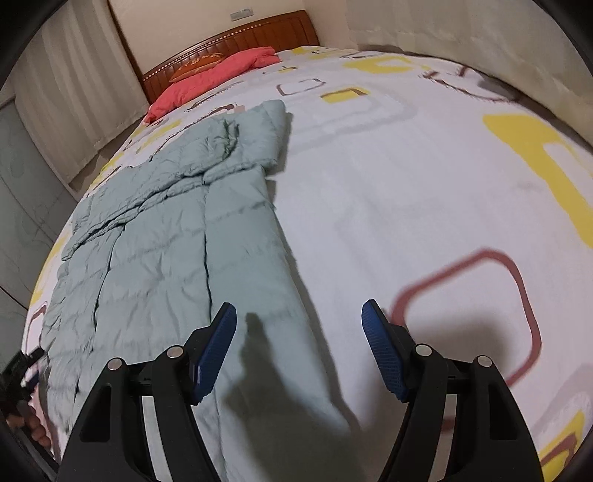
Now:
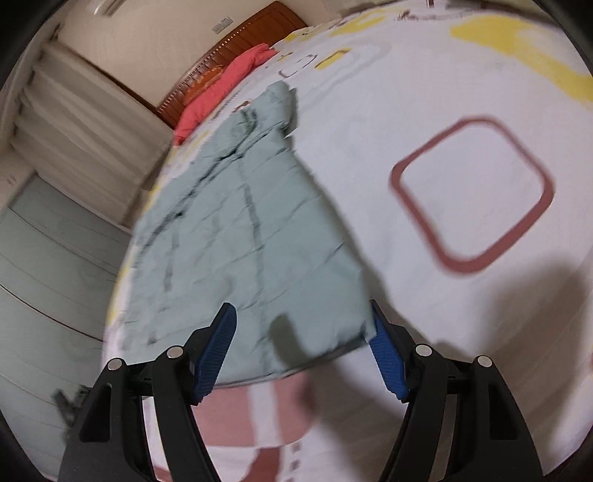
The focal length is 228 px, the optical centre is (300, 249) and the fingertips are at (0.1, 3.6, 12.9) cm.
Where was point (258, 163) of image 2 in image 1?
[227, 210]
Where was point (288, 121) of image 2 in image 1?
[276, 159]
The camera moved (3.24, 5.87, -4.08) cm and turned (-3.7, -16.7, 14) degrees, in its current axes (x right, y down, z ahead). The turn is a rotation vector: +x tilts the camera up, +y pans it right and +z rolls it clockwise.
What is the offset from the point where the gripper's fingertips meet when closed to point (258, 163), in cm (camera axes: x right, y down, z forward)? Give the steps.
Match in image 1: (227, 210)
Lens distortion: too large to triangulate
Depth by eye ≈ 24.2 cm
Right of the camera ≈ -4.7 cm
Down from the camera ≈ -9.7 cm
From the fingertips = (right, down, depth) − fingertips = (-4.7, -9.7, 24.2) − (0.1, 3.6, 12.9) = (-4.8, -13.3, 11.3) cm
Between the fingers? no
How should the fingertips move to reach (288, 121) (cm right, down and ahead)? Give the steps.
Match in image 1: (276, 159)
Lens distortion: noticeable, but triangulation still works here
With the camera's turn undone = (276, 159) rotated by (3.7, 16.7, -14) degrees = (319, 142)
Shift in x = 319 − 288 = 31 px
Pixels from centre = 319 − 300 = 19 px
Depth = (focal length × move right − pixels from centre × move ahead) ÷ shift = (228 × 3.24 − 19 × (-4.08)) ÷ 31 = (738.72 − (-77.52)) ÷ 31 = 816.24 ÷ 31 = 26.3 cm
Right of the camera ≈ -1.6 cm
Down from the camera ≈ -16.7 cm
From the fingertips = (right, down, depth) − fingertips = (-1.6, -16.7, 26.3) − (0.1, 3.6, 12.9) = (-1.7, -20.3, 13.4) cm
Between the fingers? no
